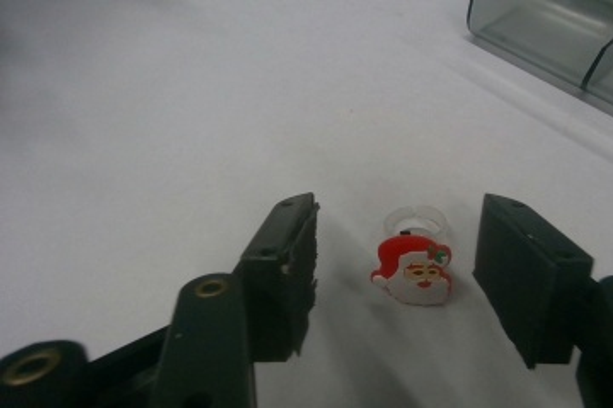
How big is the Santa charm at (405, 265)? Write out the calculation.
True span ≈ 2.1 cm
Edge pixels: (379, 257), (450, 281)
Apparent span = √((450 - 379)² + (281 - 257)²) = 75 px
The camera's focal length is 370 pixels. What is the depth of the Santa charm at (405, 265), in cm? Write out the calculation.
Depth = focal length × true span / apparent span = 370 × 2.1 / 75 = 10.4 cm
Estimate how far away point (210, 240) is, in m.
0.126
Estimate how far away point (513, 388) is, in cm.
9.9
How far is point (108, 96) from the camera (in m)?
0.168
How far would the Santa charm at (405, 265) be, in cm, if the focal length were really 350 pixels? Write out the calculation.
Depth = focal length × true span / apparent span = 350 × 2.1 / 75 = 9.8 cm
